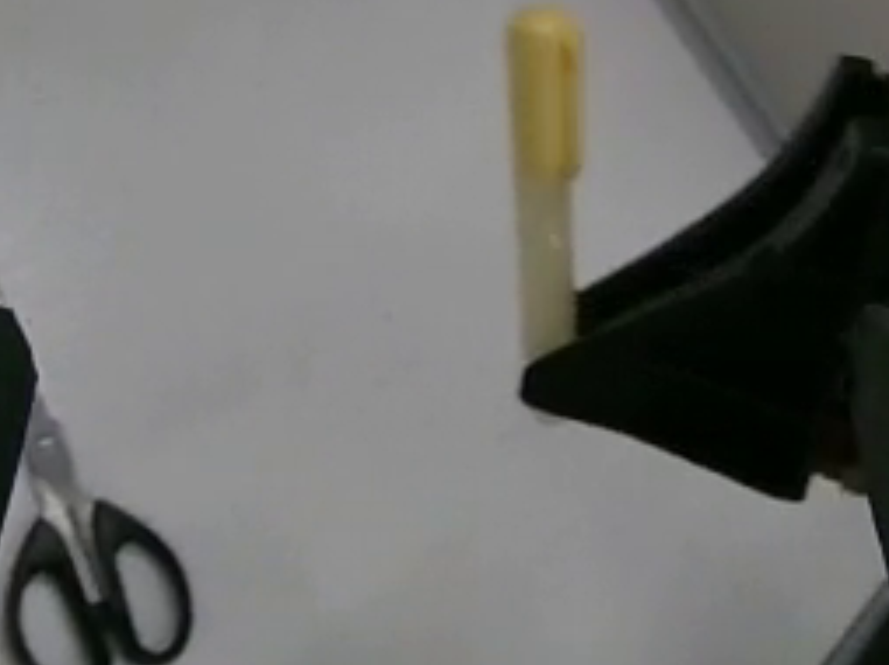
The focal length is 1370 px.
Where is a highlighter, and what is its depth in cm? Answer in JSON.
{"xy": [547, 166], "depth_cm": 35.3}
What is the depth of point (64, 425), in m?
0.49
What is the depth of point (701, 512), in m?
0.66
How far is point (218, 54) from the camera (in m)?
0.60
